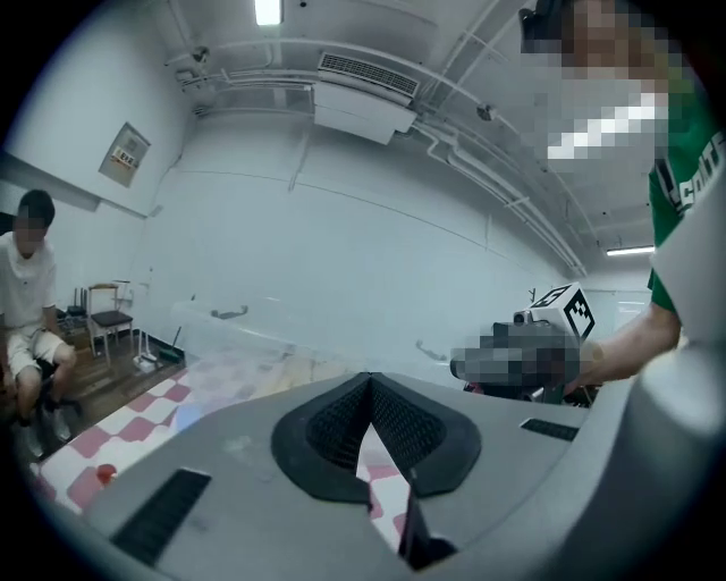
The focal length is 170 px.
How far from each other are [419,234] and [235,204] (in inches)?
80.14

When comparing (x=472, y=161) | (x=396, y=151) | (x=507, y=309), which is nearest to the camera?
(x=472, y=161)

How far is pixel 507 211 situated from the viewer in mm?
2274

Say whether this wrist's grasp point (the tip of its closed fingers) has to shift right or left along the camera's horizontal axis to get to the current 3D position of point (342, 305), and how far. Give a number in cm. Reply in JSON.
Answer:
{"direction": "left", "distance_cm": 24.3}

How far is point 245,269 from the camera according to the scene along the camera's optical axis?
1.473 meters

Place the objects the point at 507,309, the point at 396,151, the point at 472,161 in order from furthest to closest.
the point at 507,309, the point at 396,151, the point at 472,161

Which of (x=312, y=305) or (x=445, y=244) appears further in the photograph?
(x=445, y=244)

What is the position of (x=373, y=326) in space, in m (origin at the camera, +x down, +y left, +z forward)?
(0.382, -0.087, 1.777)

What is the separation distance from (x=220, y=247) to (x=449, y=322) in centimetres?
269.9

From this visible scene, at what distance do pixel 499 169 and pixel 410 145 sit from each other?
1416 millimetres

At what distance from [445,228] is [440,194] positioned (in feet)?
1.544

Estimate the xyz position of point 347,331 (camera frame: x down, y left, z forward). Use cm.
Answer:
(42.9, 18.1, 171.8)

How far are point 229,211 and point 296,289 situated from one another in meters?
1.109

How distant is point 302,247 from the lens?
63.10 inches

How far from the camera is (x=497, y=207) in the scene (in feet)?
7.248

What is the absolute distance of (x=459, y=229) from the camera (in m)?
2.023

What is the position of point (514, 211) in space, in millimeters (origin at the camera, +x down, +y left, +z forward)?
(-1126, -2134, 1875)

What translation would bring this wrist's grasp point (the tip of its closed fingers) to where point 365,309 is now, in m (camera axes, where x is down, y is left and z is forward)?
(0.145, 0.004, 1.645)

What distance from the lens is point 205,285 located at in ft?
4.478

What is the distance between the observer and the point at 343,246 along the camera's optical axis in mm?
1693

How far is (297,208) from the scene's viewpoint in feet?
5.182

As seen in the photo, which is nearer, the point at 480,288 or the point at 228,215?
the point at 228,215

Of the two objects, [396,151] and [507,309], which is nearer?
[396,151]

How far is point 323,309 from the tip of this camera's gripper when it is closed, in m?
1.611

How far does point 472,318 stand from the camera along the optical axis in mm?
2072

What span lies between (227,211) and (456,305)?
282.9 centimetres

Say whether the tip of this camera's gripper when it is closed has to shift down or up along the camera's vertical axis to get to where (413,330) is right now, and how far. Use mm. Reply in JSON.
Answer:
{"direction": "down", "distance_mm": 410}
